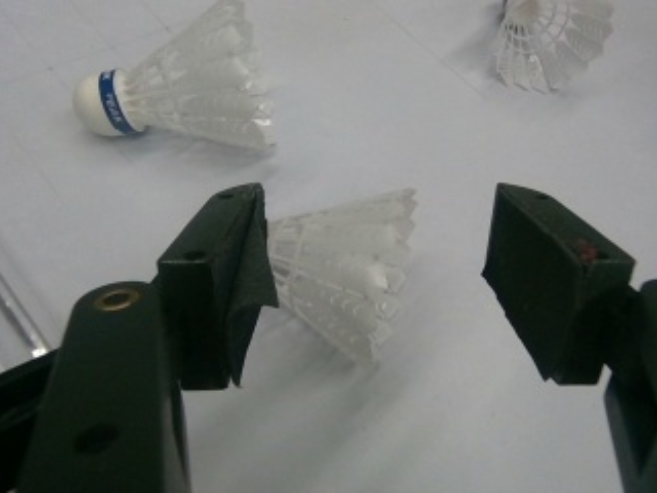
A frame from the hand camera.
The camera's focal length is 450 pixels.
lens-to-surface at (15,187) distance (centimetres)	18.6
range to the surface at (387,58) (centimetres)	25.9
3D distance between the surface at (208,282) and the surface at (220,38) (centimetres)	12.2
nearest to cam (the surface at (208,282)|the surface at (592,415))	surface at (208,282)
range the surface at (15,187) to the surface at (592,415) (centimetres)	25.1
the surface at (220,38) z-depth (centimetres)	16.5
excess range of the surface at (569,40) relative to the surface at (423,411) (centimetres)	9.2
